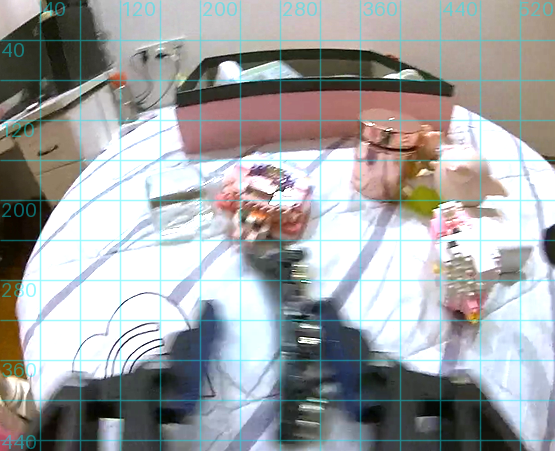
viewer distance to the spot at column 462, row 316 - 10.9cm.
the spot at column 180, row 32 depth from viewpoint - 105.6cm.
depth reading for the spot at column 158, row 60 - 111.6cm.
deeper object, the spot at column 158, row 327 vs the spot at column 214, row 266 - The spot at column 214, row 266.
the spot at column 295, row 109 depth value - 23.6cm.
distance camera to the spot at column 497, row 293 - 11.6cm.
